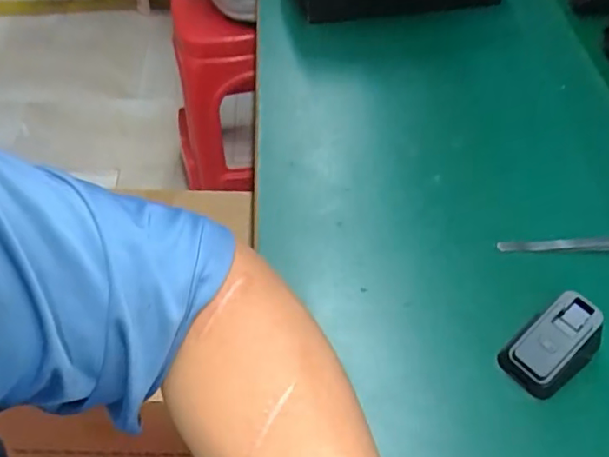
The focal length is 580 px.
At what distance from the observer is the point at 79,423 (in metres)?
0.826

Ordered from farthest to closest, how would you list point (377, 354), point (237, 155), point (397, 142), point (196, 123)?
point (237, 155) > point (196, 123) > point (397, 142) > point (377, 354)

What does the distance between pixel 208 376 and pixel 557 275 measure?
0.268 m

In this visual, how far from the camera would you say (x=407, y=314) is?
0.417 meters

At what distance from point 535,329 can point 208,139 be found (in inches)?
39.11

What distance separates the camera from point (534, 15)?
602 millimetres

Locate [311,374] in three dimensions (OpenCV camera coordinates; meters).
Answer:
(0.004, 0.079, 0.315)

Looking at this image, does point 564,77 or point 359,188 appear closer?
point 359,188

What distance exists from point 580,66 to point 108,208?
47.1 cm

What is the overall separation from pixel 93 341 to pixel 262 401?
0.090 metres

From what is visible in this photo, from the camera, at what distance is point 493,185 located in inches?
19.25

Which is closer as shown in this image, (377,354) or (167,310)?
(167,310)

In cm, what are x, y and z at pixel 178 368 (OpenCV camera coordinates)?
(-7.0, 7.9, 32.9)

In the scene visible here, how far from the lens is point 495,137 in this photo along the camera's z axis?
1.697 ft

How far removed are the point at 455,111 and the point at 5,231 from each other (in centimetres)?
41.0

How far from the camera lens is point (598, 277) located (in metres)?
0.422

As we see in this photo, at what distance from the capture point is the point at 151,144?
1.672 metres

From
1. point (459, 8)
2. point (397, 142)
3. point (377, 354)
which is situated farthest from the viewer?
point (459, 8)

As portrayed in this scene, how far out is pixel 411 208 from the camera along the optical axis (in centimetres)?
47.4

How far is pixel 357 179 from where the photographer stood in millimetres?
491

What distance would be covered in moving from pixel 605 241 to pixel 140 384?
1.146 feet

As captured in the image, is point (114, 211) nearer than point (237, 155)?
Yes

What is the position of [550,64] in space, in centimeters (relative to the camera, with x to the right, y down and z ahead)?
(24.2, -16.1, 56.3)
